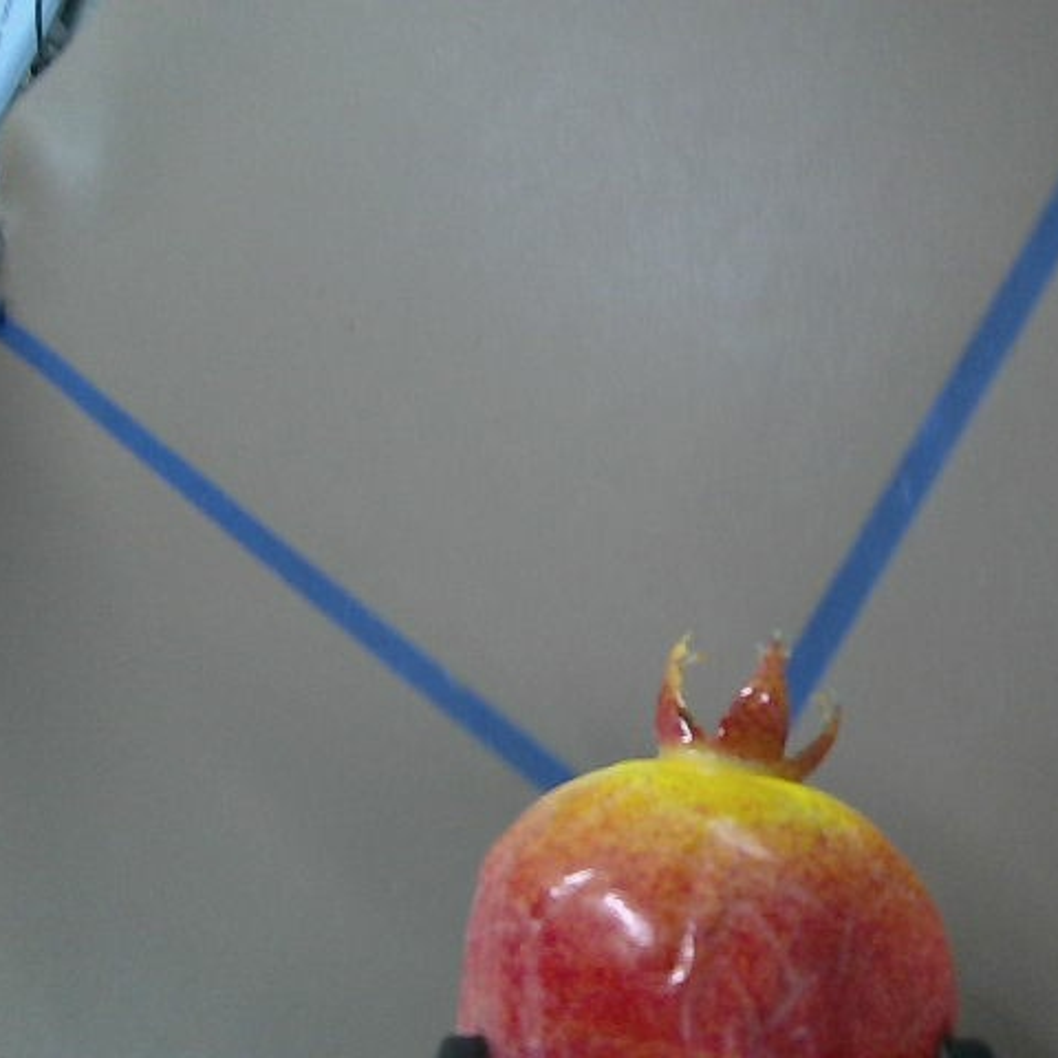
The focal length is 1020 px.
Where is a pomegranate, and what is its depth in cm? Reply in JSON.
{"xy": [708, 929], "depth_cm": 12.8}
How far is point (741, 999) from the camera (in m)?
0.123
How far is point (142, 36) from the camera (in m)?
0.439
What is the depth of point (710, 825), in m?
0.141
